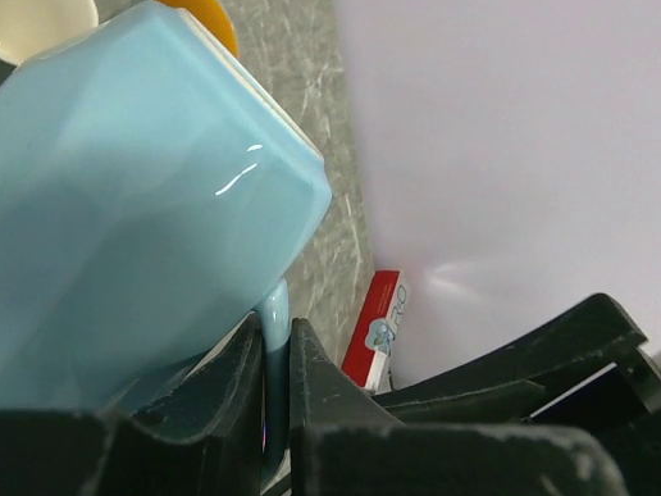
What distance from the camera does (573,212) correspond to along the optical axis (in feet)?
2.070

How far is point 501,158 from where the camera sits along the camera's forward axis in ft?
2.190

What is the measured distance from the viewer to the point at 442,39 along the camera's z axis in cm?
68.2

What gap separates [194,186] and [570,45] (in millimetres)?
634

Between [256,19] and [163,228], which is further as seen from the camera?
[256,19]

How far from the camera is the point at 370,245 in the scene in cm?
75.7

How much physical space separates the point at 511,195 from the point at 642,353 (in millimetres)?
526

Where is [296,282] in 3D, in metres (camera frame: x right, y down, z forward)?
(-0.042, 0.043, 0.614)

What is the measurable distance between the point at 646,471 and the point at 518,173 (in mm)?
552

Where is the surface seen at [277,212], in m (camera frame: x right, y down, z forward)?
(-0.010, -0.007, 0.098)

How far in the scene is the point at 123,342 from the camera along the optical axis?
0.318ft

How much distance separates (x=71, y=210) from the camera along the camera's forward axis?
89 millimetres

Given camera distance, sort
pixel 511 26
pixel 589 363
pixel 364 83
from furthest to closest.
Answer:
1. pixel 364 83
2. pixel 511 26
3. pixel 589 363

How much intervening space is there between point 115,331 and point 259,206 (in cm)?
3.7

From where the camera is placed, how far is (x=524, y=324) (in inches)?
27.11

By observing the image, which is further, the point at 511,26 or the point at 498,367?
the point at 511,26

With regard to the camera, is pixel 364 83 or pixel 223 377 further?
pixel 364 83

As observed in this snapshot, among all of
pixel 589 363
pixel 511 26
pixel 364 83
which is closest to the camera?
pixel 589 363

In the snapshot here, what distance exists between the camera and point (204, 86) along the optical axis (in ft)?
0.297

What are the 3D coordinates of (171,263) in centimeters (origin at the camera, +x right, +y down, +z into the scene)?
(-3.0, 0.3, 9.4)

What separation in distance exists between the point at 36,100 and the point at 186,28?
30mm

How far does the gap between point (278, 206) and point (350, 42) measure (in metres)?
0.718

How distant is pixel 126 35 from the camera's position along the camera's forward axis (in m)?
0.089
